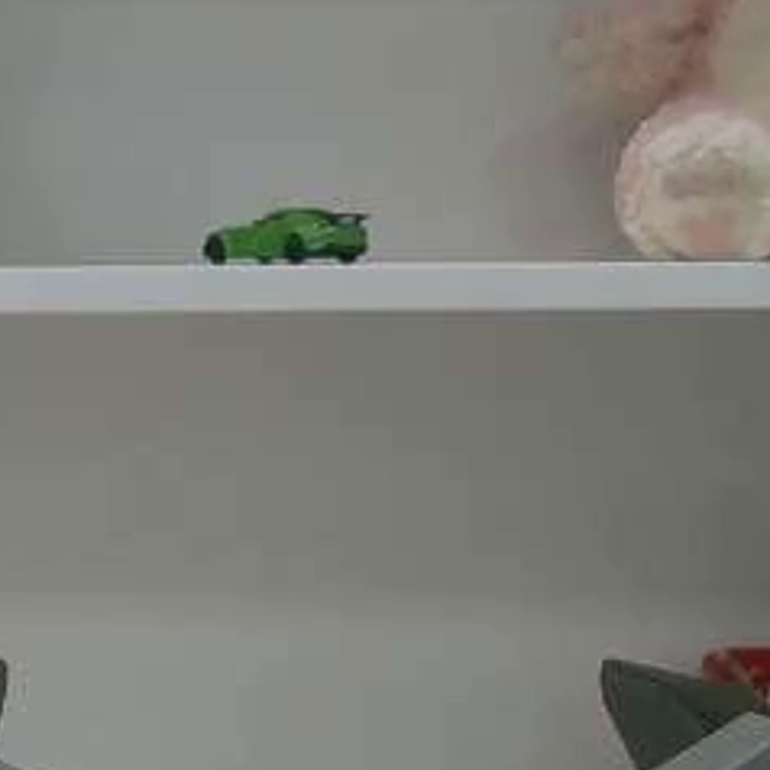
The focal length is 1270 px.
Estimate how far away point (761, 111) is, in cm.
59.1
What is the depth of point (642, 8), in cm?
61.8
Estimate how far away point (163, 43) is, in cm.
72.6
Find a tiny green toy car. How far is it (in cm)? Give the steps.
Position in the image: (286, 234)
Opposite edges: (208, 236), (367, 236)
Size in the image = 367 - 208 = 159 px
Physical size ≈ 7.6 cm
Distance from the camera = focal length * physical size / size in the image = 1270 * 7.6 / 159 = 60.7 cm
